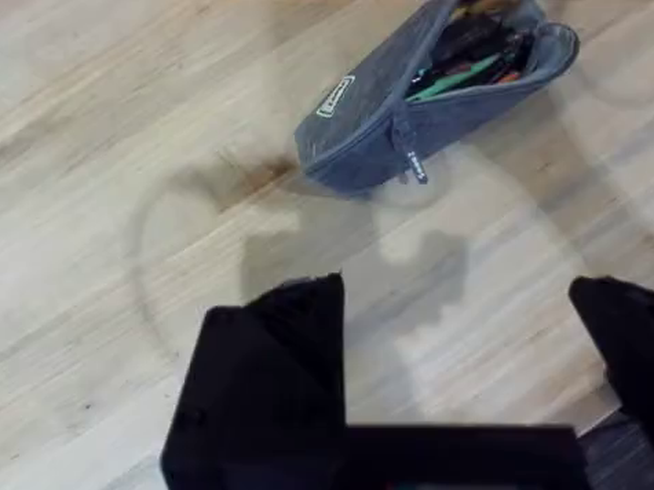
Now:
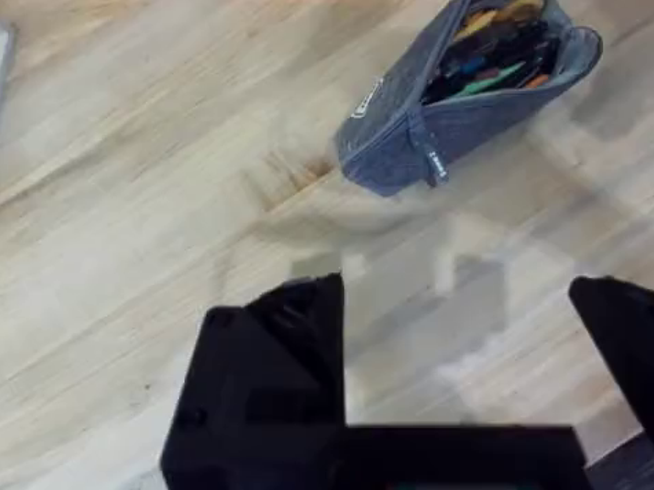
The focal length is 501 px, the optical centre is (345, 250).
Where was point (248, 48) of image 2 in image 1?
[197, 26]
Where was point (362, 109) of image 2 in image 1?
[330, 107]
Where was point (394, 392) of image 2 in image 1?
[357, 401]
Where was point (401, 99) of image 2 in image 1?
[379, 100]
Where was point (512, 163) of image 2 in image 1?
[480, 163]
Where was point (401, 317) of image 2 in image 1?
[365, 323]
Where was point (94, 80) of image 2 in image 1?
[10, 55]
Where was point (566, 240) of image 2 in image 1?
[530, 243]
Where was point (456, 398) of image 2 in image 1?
[420, 404]
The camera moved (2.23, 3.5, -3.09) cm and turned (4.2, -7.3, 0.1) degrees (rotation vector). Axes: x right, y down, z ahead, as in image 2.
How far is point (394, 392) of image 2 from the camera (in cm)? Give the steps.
In image 1: (357, 401)
Lens distortion: small
With the camera's turn undone = (357, 401) rotated by (-4.2, 7.3, -0.1) degrees = (423, 444)
Disparity in y = 444 - 392 = 52 px
Pixels from centre = 444 - 250 = 194 px
Depth = (focal length × move down - pixels from centre × move ahead) / disparity = (501 × 3.5 - 194 × (-3.09)) / 52 = (1753.5 - (-599.46)) / 52 = 2352.96 / 52 = 45.2 cm
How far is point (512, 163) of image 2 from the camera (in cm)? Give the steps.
In image 1: (480, 163)
Lens distortion: small
With the camera's turn undone = (480, 163) rotated by (-4.2, 7.3, -0.1) degrees = (549, 197)
Disparity in x = 549 - 512 = 37 px
Pixels from centre = 549 - 345 = 204 px
Depth = (focal length × move right - pixels from centre × move ahead) / disparity = (501 × 2.23 - 204 × (-3.09)) / 37 = (1117.23 - (-630.36)) / 37 = 1747.59 / 37 = 47.2 cm
